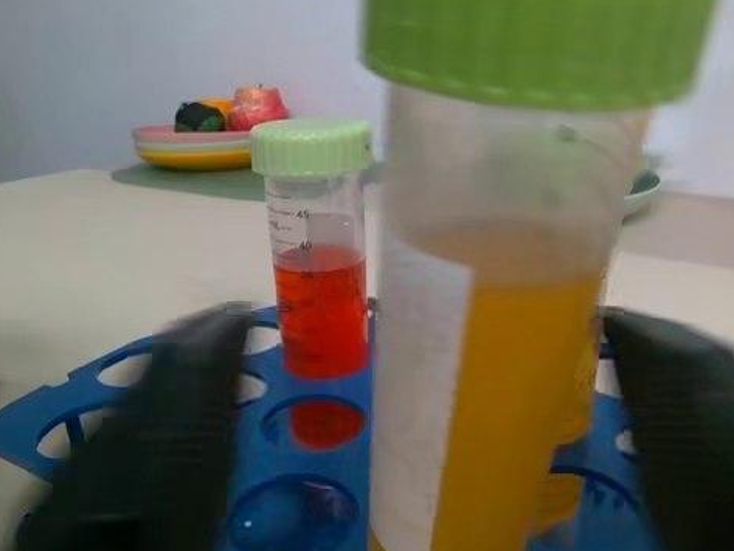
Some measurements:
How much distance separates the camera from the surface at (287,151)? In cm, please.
16 cm
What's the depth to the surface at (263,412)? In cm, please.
17 cm
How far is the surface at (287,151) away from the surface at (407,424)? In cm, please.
10 cm
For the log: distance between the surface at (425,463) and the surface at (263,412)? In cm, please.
10 cm
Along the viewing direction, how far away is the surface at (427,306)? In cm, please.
7 cm
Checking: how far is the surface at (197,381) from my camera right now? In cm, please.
7 cm
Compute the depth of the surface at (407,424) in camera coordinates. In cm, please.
8 cm
